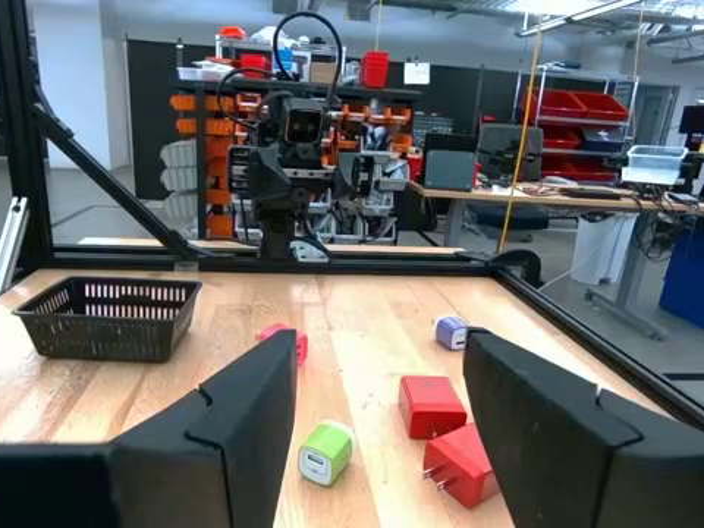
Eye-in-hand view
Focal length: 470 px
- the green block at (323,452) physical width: 0.043 m
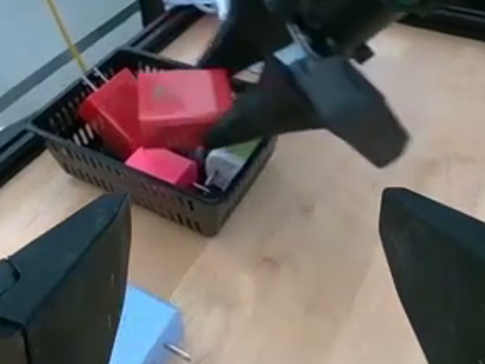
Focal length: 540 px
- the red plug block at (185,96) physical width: 0.052 m
